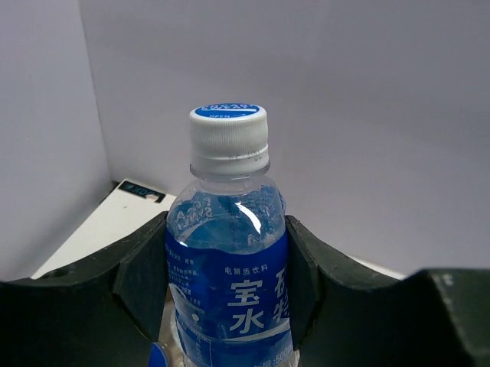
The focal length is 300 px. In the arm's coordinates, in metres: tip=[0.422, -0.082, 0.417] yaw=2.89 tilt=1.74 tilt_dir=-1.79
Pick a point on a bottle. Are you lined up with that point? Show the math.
Bottle: at (227, 240)
Where the gripper would land if lowered vertically: (228, 220)
Gap right in the image ≈ -0.003 m
Gap up in the image ≈ -0.033 m
Image right, in the arm's axes = (cos(yaw), sin(yaw)) = (cos(2.89), sin(2.89)) = (-0.969, 0.249)
Image up, in the arm's axes = (-sin(yaw), cos(yaw)) = (-0.249, -0.969)
Move = gap right · image right + gap up · image up = -0.003 · (-0.969, 0.249) + (-0.033) · (-0.249, -0.969) = (0.011, 0.031) m
New position = tip + move = (0.422, -0.082) + (0.011, 0.031) = (0.433, -0.051) m
Distance to move = √(0.011² + 0.031²) = 0.033 m
Lined up (within 0.02 m)? 0.033 ≥ 0.02, so no
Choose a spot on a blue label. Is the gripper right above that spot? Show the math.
Blue label: at (223, 110)
Where the gripper would land if lowered vertically: (228, 220)
Gap right in the image ≈ -0.010 m
Gap up in the image ≈ 0.004 m
Image right, in the arm's axes = (cos(yaw), sin(yaw)) = (cos(2.89), sin(2.89)) = (-0.969, 0.249)
Image up, in the arm's axes = (-sin(yaw), cos(yaw)) = (-0.249, -0.969)
Move = gap right · image right + gap up · image up = -0.010 · (-0.969, 0.249) + 0.004 · (-0.249, -0.969) = (0.009, -0.006) m
New position = tip + move = (0.422, -0.082) + (0.009, -0.006) = (0.431, -0.088) m
Distance to move = √(0.009² + (-0.006)²) = 0.011 m
Lined up (within 0.02 m)? 0.011 < 0.02, so yes
